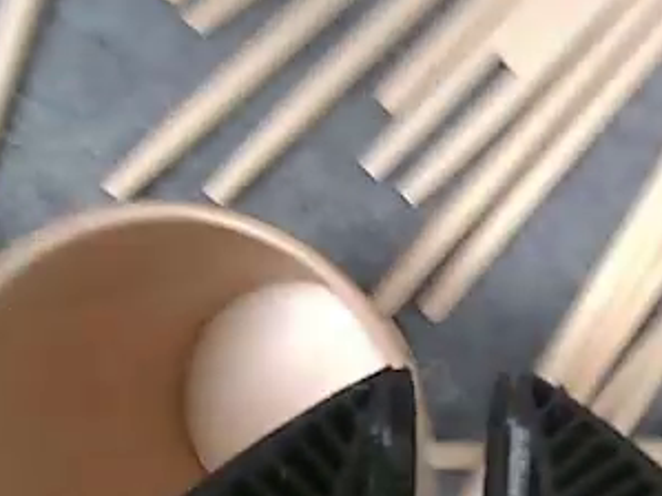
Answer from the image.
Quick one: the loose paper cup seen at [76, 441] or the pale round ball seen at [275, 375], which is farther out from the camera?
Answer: The pale round ball
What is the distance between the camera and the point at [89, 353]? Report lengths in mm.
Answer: 192 millimetres
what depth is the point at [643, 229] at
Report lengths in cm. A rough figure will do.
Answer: 23 centimetres
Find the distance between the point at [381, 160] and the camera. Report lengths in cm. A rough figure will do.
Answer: 23 centimetres
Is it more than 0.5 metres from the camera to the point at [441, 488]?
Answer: No
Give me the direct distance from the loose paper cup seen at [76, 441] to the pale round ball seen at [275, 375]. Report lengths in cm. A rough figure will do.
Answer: 5 centimetres
